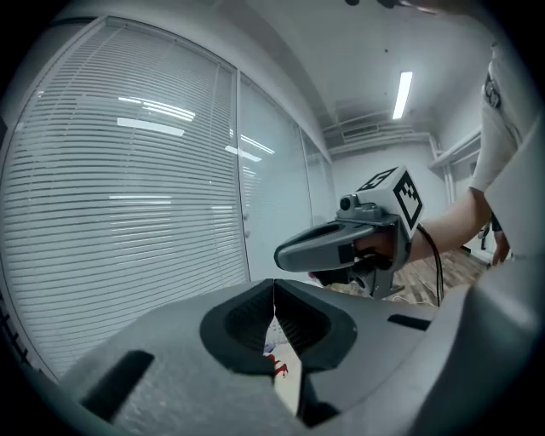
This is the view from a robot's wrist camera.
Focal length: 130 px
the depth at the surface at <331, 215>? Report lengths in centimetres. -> 255
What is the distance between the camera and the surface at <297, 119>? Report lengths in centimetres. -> 150
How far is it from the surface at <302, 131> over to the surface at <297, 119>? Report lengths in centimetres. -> 19
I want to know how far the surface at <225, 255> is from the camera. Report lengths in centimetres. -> 60
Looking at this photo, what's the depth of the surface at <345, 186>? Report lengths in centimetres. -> 312
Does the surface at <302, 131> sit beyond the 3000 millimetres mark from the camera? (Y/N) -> N
